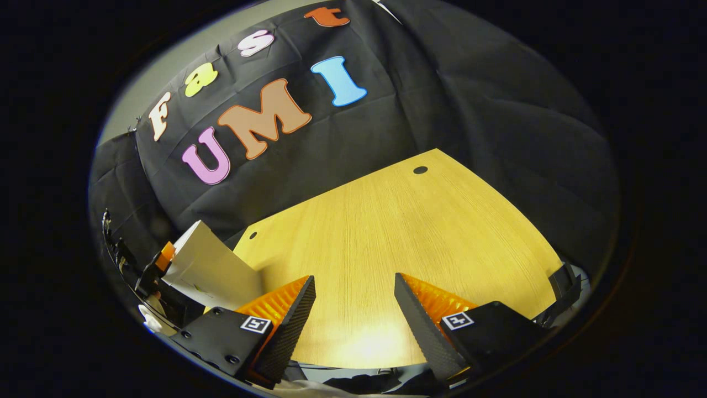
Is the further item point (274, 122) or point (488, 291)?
point (274, 122)

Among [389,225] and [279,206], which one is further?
[279,206]

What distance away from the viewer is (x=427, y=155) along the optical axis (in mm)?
729

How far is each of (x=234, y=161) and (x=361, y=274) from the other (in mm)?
779

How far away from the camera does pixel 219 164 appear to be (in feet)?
2.279

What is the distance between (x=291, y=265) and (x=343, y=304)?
23.1cm

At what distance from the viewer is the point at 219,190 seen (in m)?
0.775

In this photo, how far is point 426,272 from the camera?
320mm

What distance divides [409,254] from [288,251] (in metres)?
0.380

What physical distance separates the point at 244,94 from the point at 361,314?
0.968m

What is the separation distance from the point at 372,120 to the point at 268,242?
72.0 cm

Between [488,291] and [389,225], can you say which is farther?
[389,225]

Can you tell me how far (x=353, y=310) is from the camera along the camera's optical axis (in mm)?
318

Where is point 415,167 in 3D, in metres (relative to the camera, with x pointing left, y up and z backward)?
(-0.279, 0.228, -0.684)

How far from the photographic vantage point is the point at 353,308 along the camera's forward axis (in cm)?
32.3

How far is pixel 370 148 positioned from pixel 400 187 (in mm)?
284

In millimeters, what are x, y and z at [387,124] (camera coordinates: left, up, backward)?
(-177, 457, -697)

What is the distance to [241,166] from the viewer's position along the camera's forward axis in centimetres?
72.3

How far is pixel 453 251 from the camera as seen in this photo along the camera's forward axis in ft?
1.070

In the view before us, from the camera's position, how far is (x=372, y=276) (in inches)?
14.65

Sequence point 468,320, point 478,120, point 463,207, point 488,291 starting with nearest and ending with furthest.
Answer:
point 468,320, point 488,291, point 463,207, point 478,120

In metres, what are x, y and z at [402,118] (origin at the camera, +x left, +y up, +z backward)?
(-0.250, 0.499, -0.682)

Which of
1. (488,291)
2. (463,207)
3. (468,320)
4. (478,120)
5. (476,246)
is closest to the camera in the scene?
(468,320)
